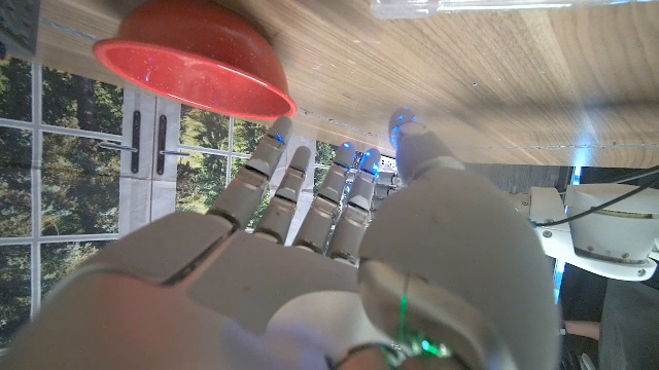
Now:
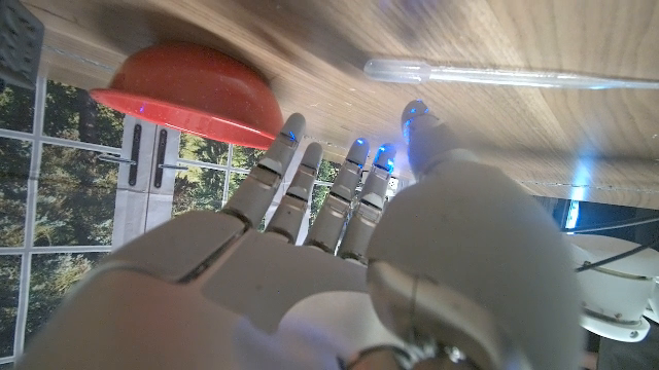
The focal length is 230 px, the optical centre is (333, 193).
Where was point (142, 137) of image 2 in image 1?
[142, 123]
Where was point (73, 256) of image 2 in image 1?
[81, 245]
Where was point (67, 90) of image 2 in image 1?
[63, 77]
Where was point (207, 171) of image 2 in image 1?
[209, 156]
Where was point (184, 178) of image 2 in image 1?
[186, 164]
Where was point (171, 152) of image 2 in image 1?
[171, 138]
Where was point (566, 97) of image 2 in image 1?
[576, 23]
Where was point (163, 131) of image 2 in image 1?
[162, 116]
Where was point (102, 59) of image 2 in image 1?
[98, 30]
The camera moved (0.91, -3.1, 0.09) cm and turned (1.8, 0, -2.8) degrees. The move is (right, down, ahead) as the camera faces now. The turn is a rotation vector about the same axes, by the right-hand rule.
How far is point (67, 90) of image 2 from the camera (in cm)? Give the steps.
Same point in image 1: (63, 77)
Lens distortion: small, but non-square pixels can throw off triangulation
Depth ≈ 43.8 cm
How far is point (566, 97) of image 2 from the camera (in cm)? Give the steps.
Same point in image 1: (576, 23)
Lens distortion: small, but non-square pixels can throw off triangulation
Depth ≈ 15.6 cm
